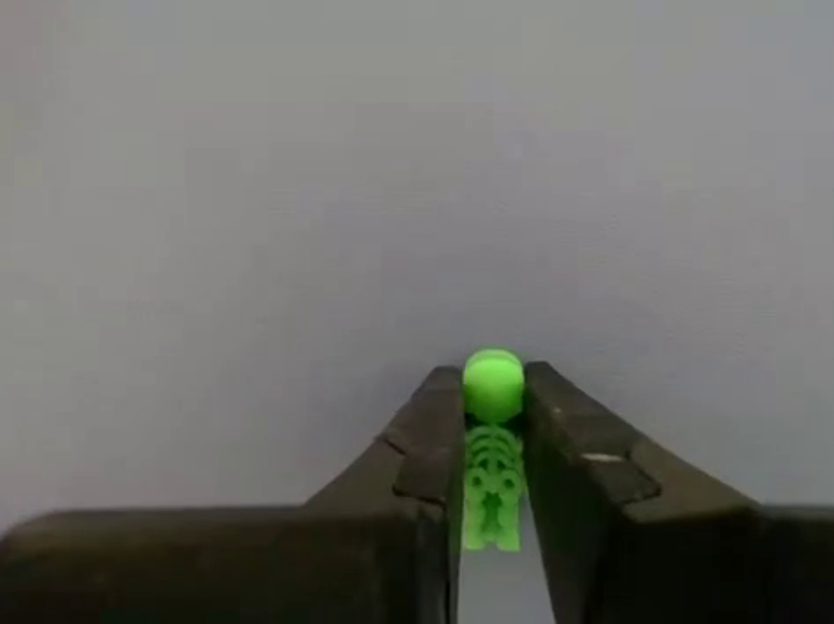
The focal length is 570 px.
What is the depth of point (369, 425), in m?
0.102
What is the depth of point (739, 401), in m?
0.102
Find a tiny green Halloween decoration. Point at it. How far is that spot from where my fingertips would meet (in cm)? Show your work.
Where the fingertips would meet: pixel (489, 401), depth ≈ 10.9 cm
Tiny green Halloween decoration: pixel (492, 381), depth ≈ 9.6 cm
Forward = object depth − fingertip depth = 9.6 − 10.9 = -1.3 cm
Right of the fingertips ≈ -0.1 cm
Down from the fingertips ≈ -0.6 cm
Straight-line distance = √(forward² + right² + down²) = √((-1.3)² + (-0.1)² + (-0.6)²) = 1.4 cm
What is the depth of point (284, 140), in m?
0.100
